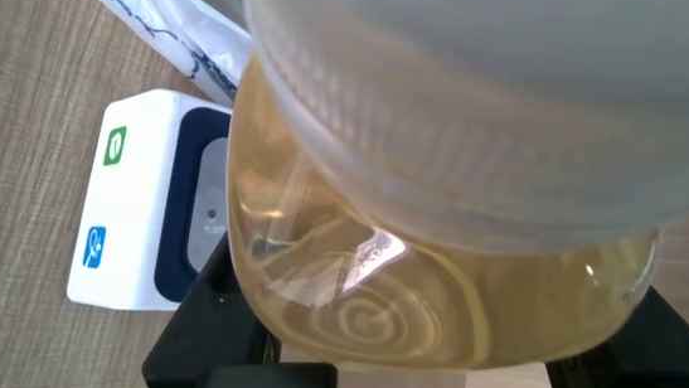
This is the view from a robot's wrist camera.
depth of the spot at (25, 88): 0.193 metres
measured depth of the scanner located at (149, 219): 0.176 metres
the spot at (10, 217) distance from viewpoint: 0.188 metres
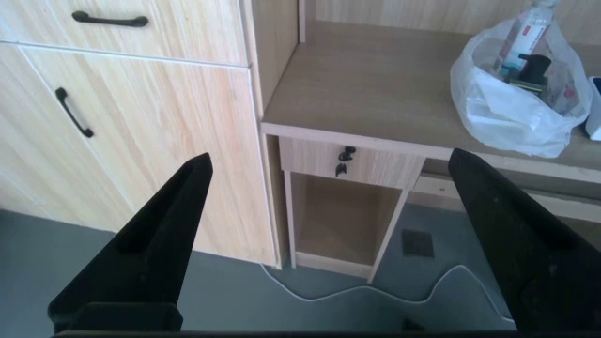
depth of the cabinet doors located at (150, 141): 0.609 metres
measured depth of the spot at (72, 148): 0.679 metres
the spot at (426, 174) distance from viewpoint: 0.564 metres
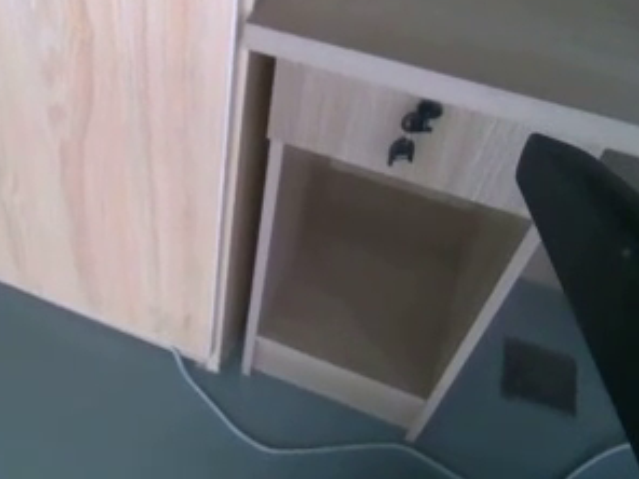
depth of the spot at (463, 231): 1.093 metres
measured depth of the spot at (387, 298): 1.012 metres
the spot at (227, 402) distance from viewpoint: 0.991 metres
